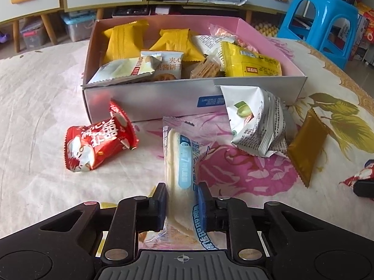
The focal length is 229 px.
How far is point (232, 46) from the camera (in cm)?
25.0
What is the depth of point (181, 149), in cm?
14.6
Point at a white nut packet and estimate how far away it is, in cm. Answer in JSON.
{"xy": [257, 123], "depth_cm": 18.3}
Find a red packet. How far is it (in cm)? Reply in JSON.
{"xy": [99, 144], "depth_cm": 18.3}
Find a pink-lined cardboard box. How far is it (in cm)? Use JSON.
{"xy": [196, 102], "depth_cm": 23.0}
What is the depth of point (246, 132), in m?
0.183
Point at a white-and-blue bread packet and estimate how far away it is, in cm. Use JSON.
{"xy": [181, 166], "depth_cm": 14.2}
